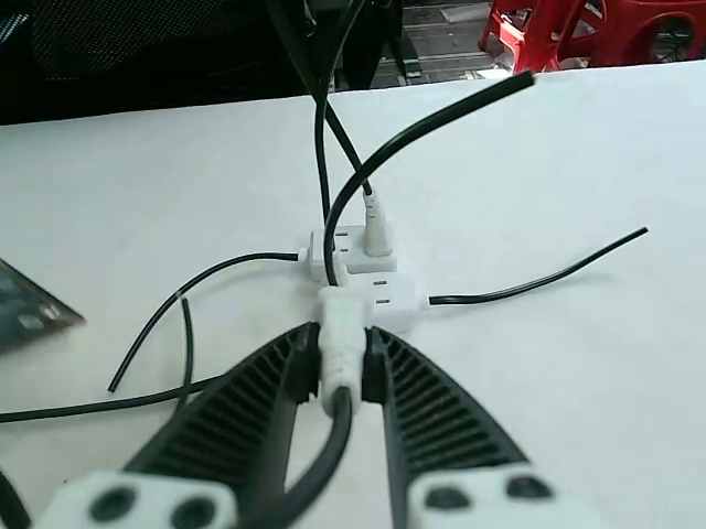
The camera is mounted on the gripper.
### What's the length of the vector from the point at (274, 433) to the corded plug at (335, 321)?
Around 4.2 centimeters.

### Which is closer to where the photo was taken from, the corded plug at (335, 321) or the point at (295, 176)?
The corded plug at (335, 321).

### Can you tell me which is farther away, the point at (286, 298) or the point at (554, 500)?
The point at (286, 298).

### How far is it from the point at (295, 176) over to the point at (554, 500)?
Around 28.5 centimeters.

